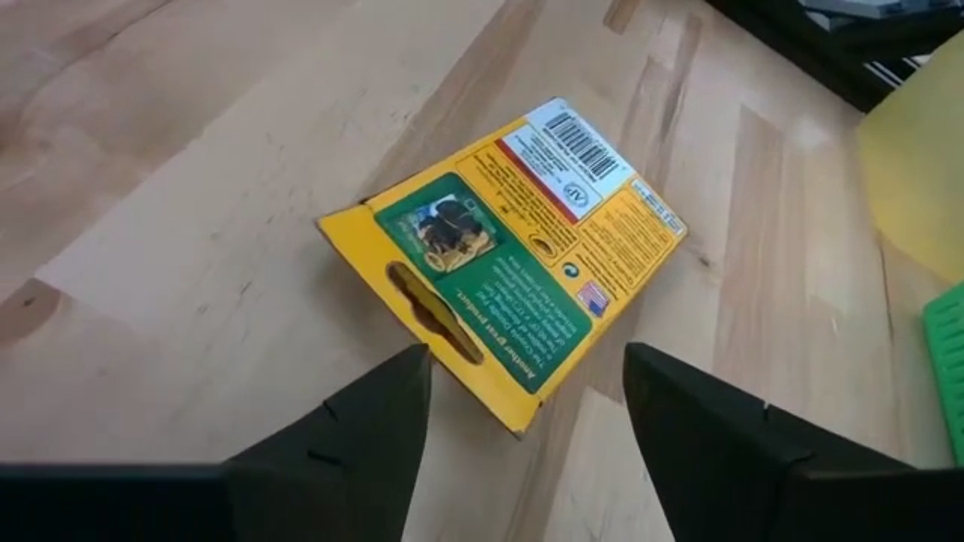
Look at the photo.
> dist the green tray at <939, 345> to the box at <509, 246>? (in centimetres) Round it.
The estimated distance from the box at <509, 246> to the green tray at <939, 345> is 21 cm.
> Any idea how wide the box is? (in centimetres) Round it.
Width-wise, the box comes in at 6 cm.
> How much distance separates the camera from the box? (in centimetres) Round it.
From the look of it, the box is 13 cm from the camera.
